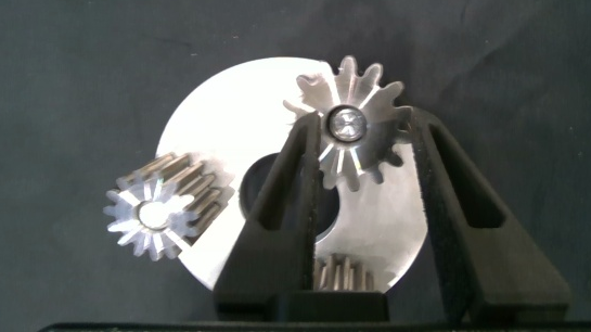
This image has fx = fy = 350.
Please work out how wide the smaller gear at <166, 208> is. 45mm
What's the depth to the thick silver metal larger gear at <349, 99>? 121mm
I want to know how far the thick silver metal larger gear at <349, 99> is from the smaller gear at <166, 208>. 89mm
